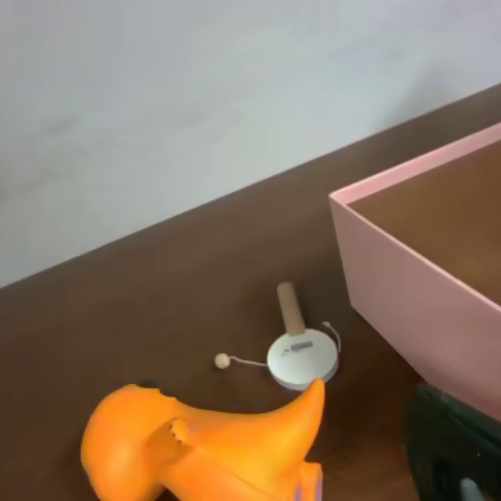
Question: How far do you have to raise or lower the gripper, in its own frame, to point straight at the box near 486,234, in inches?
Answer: Down by 2.8 in

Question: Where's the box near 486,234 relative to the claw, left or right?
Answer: Right

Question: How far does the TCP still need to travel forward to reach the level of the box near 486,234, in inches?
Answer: Approx. 10.1 in

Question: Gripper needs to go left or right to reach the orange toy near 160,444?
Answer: Left

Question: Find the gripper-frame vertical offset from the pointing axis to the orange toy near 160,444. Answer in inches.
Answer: Down by 4.8 in

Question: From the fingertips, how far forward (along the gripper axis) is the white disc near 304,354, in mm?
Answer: Approx. 187 mm

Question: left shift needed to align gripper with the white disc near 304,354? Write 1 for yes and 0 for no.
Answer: 0

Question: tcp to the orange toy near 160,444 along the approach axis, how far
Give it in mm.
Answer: Approx. 97 mm

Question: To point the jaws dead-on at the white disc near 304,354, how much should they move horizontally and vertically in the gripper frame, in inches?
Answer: Right by 3.1 in, down by 5.4 in

